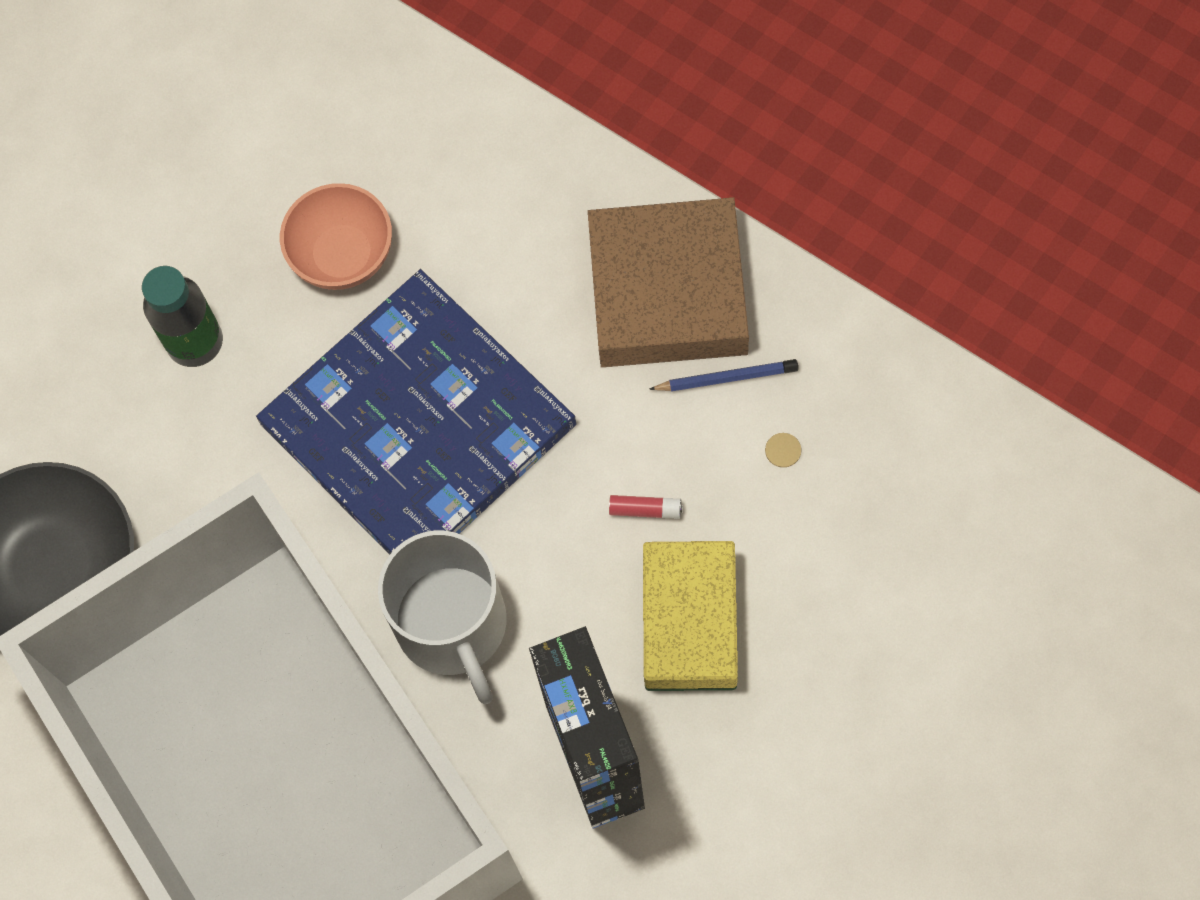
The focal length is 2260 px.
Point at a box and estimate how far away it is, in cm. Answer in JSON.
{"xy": [416, 417], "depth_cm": 159.5}
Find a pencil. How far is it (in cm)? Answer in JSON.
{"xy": [728, 376], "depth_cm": 160.8}
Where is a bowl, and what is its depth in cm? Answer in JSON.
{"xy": [336, 236], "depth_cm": 166.3}
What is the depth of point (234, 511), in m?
1.481
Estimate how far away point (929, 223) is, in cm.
241.0
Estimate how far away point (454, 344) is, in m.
1.612
